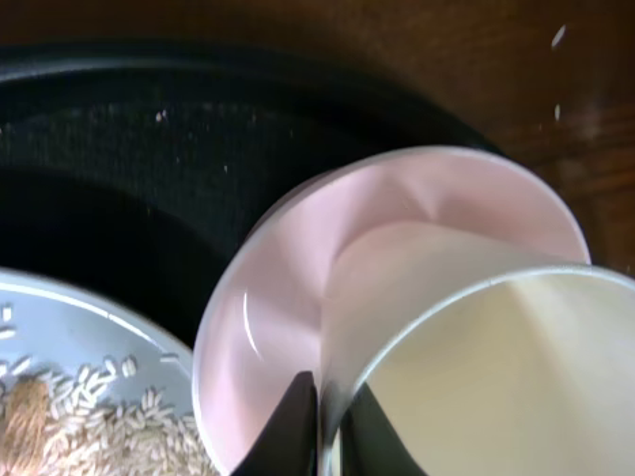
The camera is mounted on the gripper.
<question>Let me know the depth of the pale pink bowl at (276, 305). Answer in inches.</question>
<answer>5.9 in</answer>
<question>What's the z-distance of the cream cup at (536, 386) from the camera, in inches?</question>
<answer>5.1 in</answer>
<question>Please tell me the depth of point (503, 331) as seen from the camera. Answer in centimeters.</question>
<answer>14.1 cm</answer>
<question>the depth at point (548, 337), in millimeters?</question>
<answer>131 mm</answer>
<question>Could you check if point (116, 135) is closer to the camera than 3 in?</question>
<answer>nope</answer>
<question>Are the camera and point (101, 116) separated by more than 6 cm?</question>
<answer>yep</answer>
